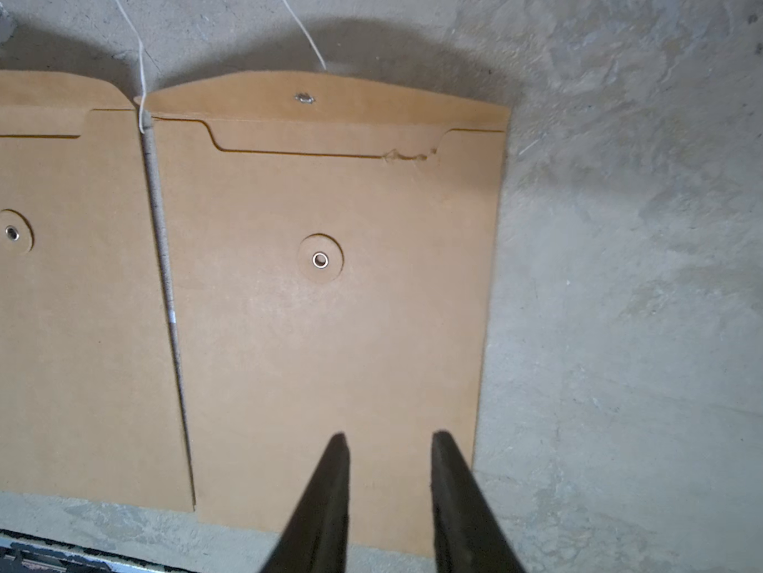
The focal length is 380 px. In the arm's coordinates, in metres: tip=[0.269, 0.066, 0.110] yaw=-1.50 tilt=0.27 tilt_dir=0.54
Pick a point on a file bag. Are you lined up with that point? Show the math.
File bag: pixel (318, 314)
Going straight down, the gripper lands at: (414, 299)
Offset right in the image ~ -0.052 m
Offset up in the image ~ -0.010 m
Image right, in the arm's axes = (cos(yaw), sin(yaw)) = (cos(-1.50), sin(-1.50)) = (0.071, -0.997)
Image up, in the arm's axes = (-sin(yaw), cos(yaw)) = (0.997, 0.071)
Move = offset right * image right + offset up * image up = -0.052 * (0.071, -0.997) + (-0.010) * (0.997, 0.071) = (-0.014, 0.051) m
Target = tip + move = (0.269, 0.066) + (-0.014, 0.051) = (0.255, 0.117) m
Distance to move = sqrt((-0.014)**2 + 0.051**2) = 0.053 m
Lined up (within 0.02 m)? 0.053 >= 0.02, so no
